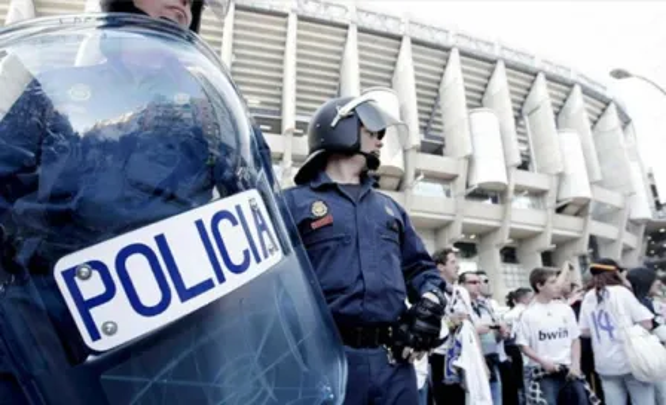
Along the camera's viewing axis, the white shirt seen at x=610, y=326 is 440 cm out.
Relative to the camera, the spot at x=161, y=233 sits at a depth of 149 cm.
The distance from the camera to the spot at x=524, y=334 is 465 cm.
Of the fan in white shirt seen at x=549, y=329 and the black glove seen at x=419, y=326, the one farther from the camera is the fan in white shirt.
In camera coordinates, the spot at x=73, y=335 has a depth of 145 cm.
The camera is separated from the spot at x=275, y=298 by 160 cm.
